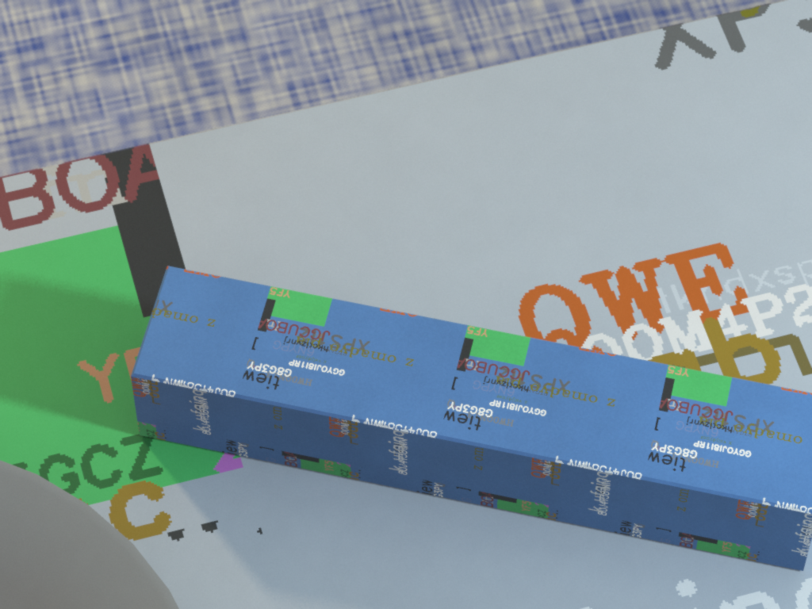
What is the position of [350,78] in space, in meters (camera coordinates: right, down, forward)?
(-0.034, -0.141, 1.816)

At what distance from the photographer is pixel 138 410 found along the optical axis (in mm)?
880

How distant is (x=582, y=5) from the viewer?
1848 millimetres

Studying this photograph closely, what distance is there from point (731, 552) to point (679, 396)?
0.166 feet

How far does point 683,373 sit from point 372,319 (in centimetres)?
9.4

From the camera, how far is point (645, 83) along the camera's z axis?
967mm

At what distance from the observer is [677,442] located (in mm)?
851

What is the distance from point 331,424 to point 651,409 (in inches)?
3.72

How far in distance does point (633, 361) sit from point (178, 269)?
14.0 cm

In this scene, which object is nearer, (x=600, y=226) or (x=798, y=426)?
(x=798, y=426)

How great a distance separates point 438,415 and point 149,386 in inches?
3.42

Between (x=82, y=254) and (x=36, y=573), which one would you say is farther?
(x=82, y=254)

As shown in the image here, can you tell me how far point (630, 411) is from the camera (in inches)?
33.74

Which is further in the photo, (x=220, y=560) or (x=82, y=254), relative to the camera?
(x=82, y=254)

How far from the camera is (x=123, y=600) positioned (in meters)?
0.844

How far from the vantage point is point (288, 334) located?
87.1cm

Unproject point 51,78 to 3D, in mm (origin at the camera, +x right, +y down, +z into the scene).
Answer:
(-221, -141, 1815)

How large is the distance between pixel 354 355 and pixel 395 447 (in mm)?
30

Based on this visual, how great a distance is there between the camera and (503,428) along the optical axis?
85.4 cm

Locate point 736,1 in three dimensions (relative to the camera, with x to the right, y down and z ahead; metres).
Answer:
(0.210, -0.192, 1.850)

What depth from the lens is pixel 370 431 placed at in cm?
85.9
